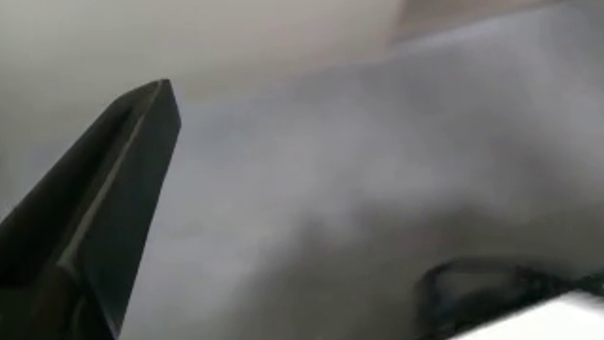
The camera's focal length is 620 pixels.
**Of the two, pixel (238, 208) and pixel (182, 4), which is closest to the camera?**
pixel (182, 4)

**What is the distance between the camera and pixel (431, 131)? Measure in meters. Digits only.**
0.738

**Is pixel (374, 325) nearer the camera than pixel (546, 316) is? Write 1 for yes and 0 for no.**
0

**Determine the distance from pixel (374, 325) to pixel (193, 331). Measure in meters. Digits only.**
0.199

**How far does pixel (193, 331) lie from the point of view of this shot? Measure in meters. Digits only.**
0.699

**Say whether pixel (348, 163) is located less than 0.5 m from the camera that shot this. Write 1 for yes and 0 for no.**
0

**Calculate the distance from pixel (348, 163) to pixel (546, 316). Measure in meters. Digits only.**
0.317

